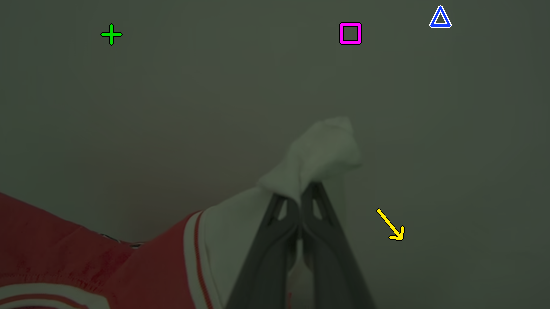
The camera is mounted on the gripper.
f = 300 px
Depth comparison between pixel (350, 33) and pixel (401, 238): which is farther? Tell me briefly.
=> When pixel (350, 33) and pixel (401, 238) are compared by camera distance, the farther is pixel (401, 238).
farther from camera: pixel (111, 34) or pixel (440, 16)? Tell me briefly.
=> Of pixel (111, 34) and pixel (440, 16), the one with the larger depth is pixel (111, 34).
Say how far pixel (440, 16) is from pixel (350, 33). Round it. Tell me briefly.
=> Pixel (440, 16) and pixel (350, 33) sit about 0.07 metres from each other.
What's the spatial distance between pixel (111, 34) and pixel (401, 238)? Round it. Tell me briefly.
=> A string stretched from pixel (111, 34) to pixel (401, 238) would measure 0.38 metres.
